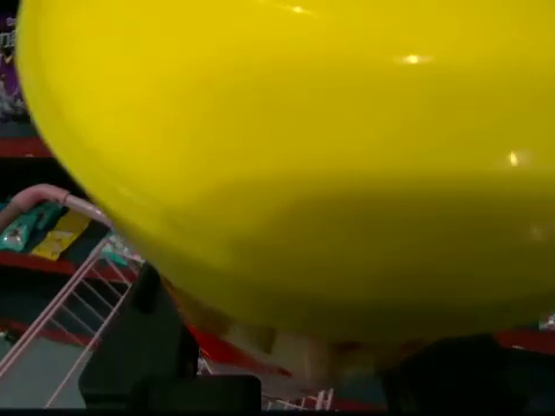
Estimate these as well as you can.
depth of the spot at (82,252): 1.22 m
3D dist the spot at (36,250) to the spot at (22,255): 0.05 m
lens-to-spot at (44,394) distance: 1.26 m
